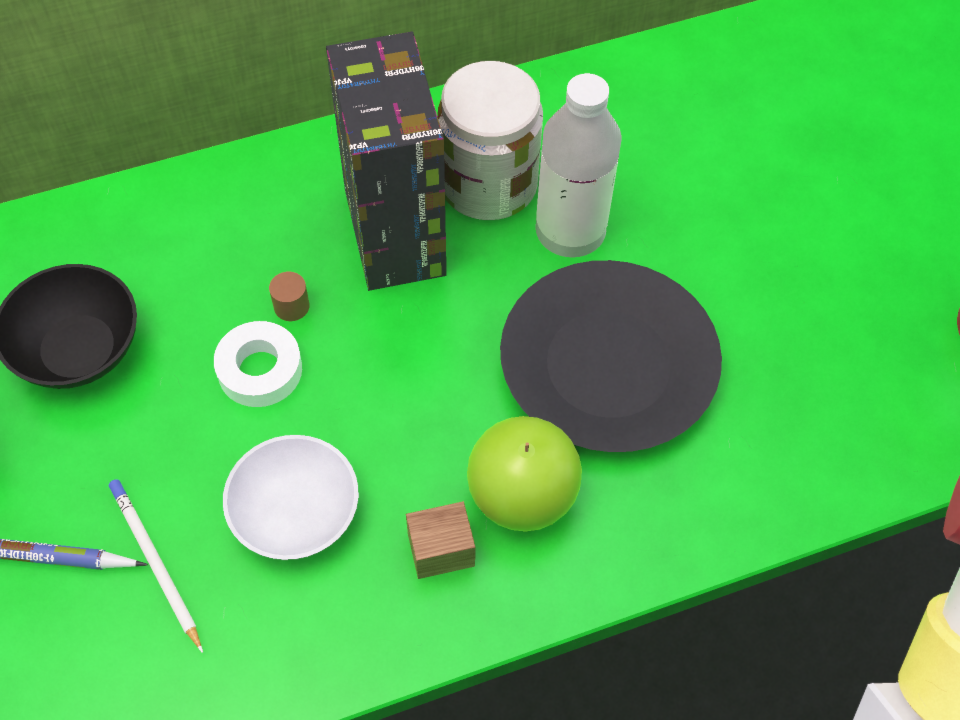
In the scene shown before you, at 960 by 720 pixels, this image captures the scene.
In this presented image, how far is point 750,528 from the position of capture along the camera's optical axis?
3.030 ft

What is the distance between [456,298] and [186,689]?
1.186 feet

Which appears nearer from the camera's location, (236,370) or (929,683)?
(929,683)

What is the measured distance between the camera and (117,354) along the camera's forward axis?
3.100 feet

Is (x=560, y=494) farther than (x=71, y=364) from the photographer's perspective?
No

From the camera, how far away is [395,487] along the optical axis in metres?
0.936

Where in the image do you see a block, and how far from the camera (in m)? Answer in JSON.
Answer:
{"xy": [441, 540], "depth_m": 0.876}

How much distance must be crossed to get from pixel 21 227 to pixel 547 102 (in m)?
0.457

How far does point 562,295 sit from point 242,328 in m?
0.250

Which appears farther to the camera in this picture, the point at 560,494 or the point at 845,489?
the point at 845,489

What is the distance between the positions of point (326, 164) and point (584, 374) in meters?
0.294

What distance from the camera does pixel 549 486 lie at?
34.10 inches

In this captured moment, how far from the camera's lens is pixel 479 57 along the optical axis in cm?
140.8

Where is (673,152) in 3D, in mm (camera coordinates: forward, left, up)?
(1094, -166, 178)

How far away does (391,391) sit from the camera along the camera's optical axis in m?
0.976

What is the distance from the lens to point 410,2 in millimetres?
1302

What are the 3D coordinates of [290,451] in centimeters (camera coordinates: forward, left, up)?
(93.1, 13.8, -6.7)

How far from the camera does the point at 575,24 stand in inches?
55.84
